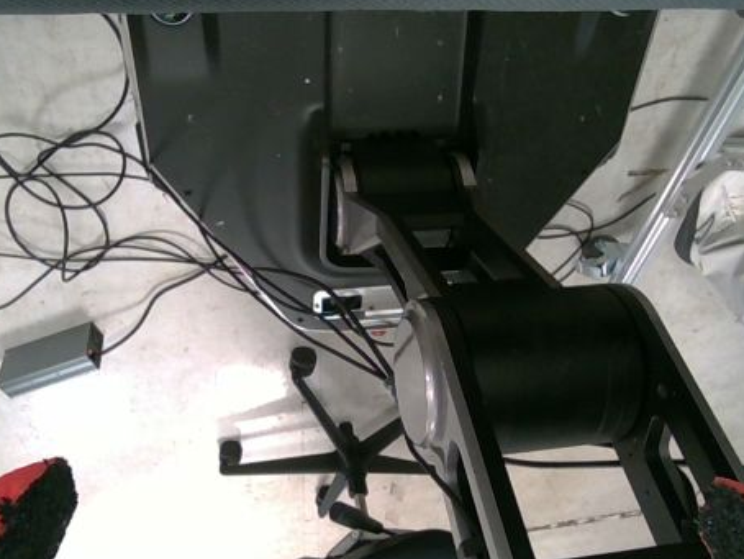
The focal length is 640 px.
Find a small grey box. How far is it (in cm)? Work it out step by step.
Pixel: (48, 358)
Edge pixels: (42, 338), (57, 382)
Size in pixels = √((57 - 42)² + (382 - 338)²) = 46 px
Physical size ≈ 9.9 cm
Distance = focal length × physical size / size in pixels = 640 × 9.9 / 46 = 137.7 cm
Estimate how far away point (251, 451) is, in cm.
170.3
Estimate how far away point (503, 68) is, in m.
0.764
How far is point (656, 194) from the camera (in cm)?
130.5
